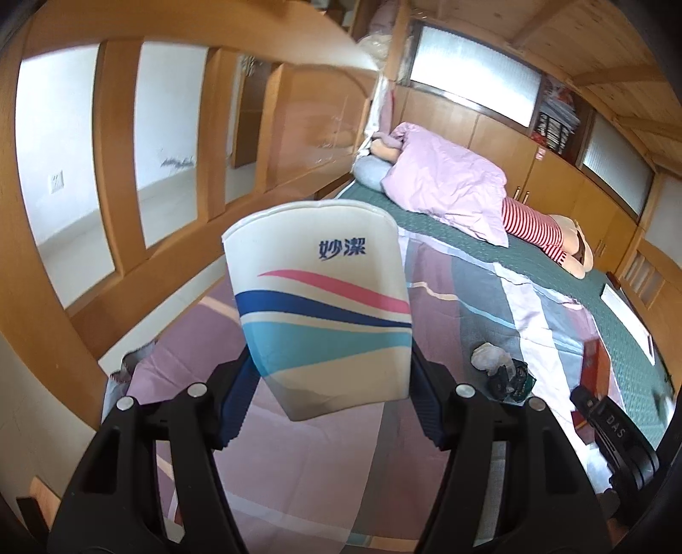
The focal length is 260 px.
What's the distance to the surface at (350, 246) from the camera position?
I'd say 0.089 metres.

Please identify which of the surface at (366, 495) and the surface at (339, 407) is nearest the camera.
Going with the surface at (339, 407).

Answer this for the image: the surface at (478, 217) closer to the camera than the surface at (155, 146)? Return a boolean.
True

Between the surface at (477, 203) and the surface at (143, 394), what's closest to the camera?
Going with the surface at (143, 394).

